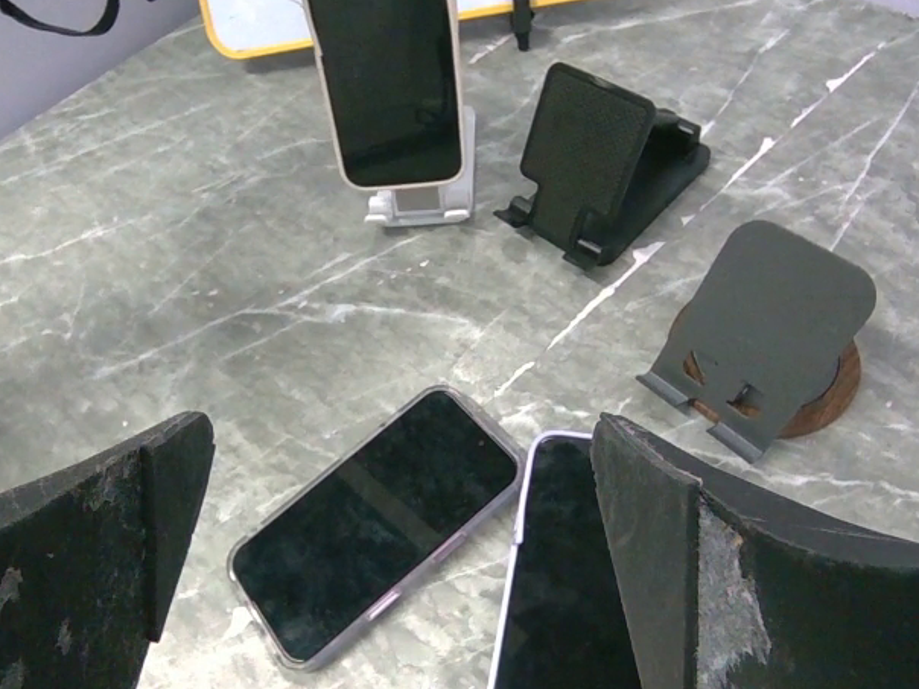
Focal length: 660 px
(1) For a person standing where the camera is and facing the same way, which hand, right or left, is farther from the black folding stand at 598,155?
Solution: Left.
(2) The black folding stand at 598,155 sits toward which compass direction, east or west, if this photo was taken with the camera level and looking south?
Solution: West.
